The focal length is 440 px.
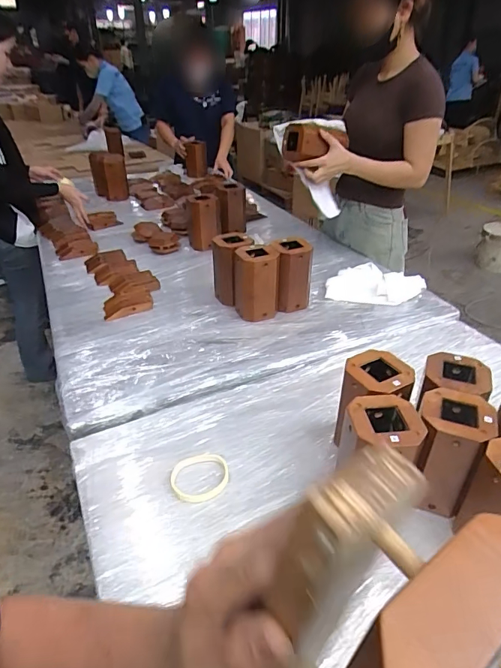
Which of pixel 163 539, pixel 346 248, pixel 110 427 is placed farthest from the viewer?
pixel 346 248

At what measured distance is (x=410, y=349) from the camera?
1.062 m

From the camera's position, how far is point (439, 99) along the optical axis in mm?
1228

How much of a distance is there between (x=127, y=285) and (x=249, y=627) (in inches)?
47.65

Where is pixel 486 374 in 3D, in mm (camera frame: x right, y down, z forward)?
(380, 66, 710)

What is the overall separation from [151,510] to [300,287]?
657 mm

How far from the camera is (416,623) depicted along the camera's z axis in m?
0.113

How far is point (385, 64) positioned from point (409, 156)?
0.276 m

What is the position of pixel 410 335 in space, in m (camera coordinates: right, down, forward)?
(0.403, 0.003, 1.109)

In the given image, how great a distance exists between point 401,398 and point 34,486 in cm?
155.0

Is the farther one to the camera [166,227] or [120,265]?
[166,227]

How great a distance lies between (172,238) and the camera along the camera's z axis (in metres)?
1.564

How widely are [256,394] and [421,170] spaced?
0.949m

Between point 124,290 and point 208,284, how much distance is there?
0.247m

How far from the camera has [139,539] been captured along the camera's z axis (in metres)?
0.660

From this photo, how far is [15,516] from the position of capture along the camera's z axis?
5.176 ft

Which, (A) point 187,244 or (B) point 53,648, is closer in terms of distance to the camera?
(B) point 53,648

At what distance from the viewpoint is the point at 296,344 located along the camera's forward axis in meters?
1.060

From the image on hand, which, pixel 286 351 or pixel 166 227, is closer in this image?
pixel 286 351

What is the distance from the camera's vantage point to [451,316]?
1195mm

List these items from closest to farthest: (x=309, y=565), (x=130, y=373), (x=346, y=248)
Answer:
(x=309, y=565)
(x=130, y=373)
(x=346, y=248)

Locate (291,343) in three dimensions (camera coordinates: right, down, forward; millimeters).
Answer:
(99, 23, 1064)

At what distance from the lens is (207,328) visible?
1120 mm
